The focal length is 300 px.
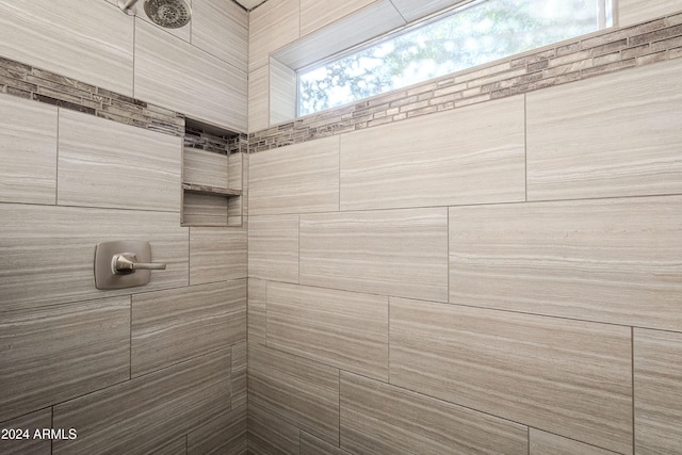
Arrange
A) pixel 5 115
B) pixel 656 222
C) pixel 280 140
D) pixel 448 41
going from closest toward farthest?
pixel 656 222 < pixel 5 115 < pixel 448 41 < pixel 280 140

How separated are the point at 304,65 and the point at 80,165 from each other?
3.39 feet

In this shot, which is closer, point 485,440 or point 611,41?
point 611,41

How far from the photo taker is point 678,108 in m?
0.65

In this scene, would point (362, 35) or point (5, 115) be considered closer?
point (5, 115)

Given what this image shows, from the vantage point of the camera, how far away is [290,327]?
129 centimetres

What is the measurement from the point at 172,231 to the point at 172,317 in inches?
13.1

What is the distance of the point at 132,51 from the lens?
3.51ft

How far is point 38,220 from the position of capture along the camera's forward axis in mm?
862

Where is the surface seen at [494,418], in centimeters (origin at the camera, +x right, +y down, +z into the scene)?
(43, 54, 84)

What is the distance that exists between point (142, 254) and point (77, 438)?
0.59 meters

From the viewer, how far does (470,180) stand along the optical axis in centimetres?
88

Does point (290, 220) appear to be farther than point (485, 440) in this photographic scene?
Yes

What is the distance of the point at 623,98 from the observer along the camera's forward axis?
0.70 metres

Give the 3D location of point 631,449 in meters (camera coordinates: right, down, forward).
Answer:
(0.67, 0.51, 0.69)

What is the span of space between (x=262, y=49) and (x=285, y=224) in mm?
856

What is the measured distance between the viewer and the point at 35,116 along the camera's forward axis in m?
0.87

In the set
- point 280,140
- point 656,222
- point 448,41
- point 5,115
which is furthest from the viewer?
point 280,140

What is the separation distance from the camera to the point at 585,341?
28.7 inches

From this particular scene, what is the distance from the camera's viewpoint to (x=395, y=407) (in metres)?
1.00

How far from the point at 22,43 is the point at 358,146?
40.6 inches

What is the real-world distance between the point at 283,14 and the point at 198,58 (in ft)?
1.41

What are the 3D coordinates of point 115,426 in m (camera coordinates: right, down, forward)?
(-0.76, 0.67, 1.01)
